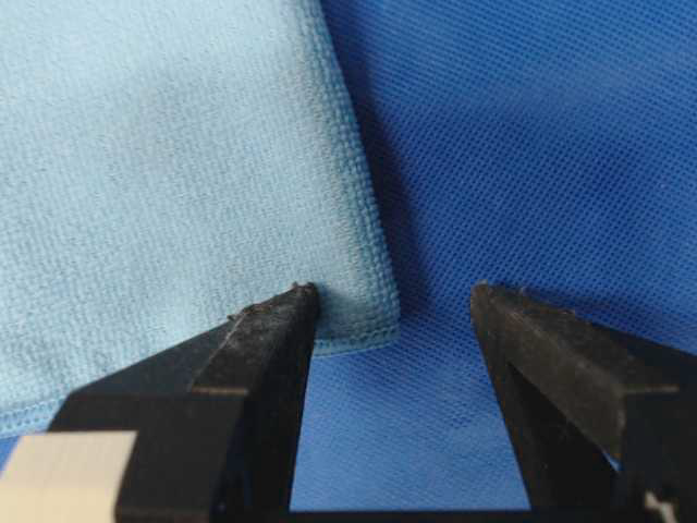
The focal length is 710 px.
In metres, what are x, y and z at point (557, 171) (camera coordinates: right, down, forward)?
(0.047, -0.022, 0.157)

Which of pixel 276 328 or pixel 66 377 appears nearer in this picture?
pixel 276 328

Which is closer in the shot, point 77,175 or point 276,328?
point 276,328

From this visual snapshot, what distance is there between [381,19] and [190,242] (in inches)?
2.57

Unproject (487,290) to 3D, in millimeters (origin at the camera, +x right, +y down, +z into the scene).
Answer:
(29, 4, 142)

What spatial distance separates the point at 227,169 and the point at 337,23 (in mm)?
41

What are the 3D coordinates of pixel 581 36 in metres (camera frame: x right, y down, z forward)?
(0.051, -0.051, 0.154)

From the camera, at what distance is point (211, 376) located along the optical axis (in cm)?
9.2

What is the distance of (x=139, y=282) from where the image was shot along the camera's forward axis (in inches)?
6.19

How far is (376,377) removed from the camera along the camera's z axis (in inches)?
6.60

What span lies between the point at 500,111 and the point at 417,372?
0.062m

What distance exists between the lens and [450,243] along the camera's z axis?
0.162 meters

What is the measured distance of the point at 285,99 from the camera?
149 mm

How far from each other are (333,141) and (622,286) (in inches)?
2.83

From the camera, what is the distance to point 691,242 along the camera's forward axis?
0.509 feet

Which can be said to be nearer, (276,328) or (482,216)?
(276,328)

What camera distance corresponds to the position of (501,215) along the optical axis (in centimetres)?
16.0

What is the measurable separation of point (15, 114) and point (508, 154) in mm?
109

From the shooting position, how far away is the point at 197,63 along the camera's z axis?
151mm

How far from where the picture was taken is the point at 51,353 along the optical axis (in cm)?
16.0

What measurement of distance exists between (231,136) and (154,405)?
83 millimetres
